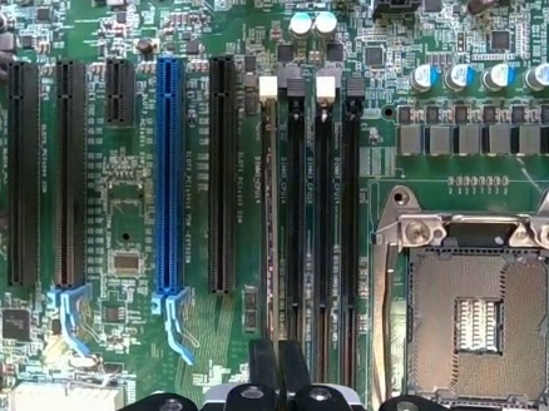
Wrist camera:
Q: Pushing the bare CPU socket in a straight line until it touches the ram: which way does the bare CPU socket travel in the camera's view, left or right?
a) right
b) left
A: b
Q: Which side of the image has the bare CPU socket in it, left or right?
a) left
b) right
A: b
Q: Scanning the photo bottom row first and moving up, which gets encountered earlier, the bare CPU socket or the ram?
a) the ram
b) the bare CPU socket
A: b
